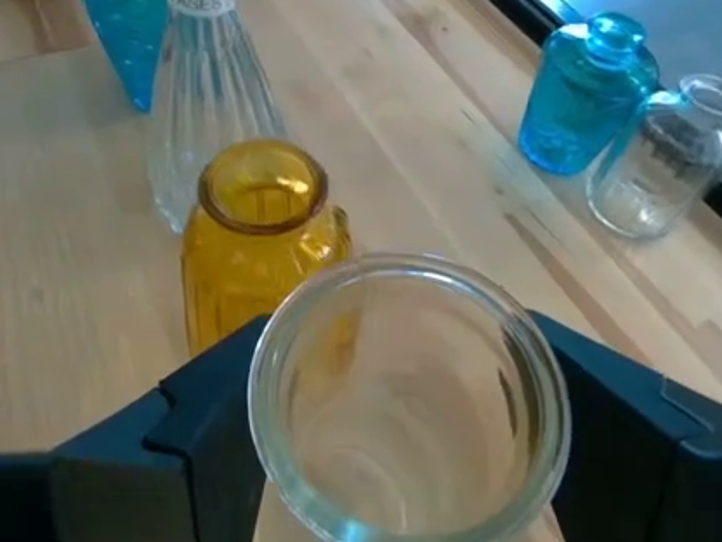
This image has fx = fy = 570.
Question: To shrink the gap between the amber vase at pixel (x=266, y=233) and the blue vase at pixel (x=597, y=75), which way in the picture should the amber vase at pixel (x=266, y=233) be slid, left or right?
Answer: right

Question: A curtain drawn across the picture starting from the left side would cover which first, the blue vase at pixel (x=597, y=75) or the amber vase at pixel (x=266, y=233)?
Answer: the amber vase

